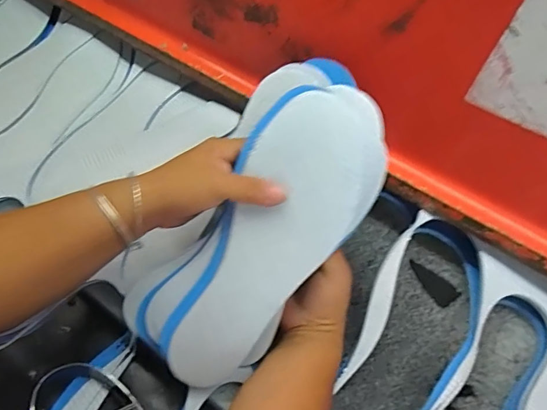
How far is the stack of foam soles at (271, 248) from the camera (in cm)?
40.0
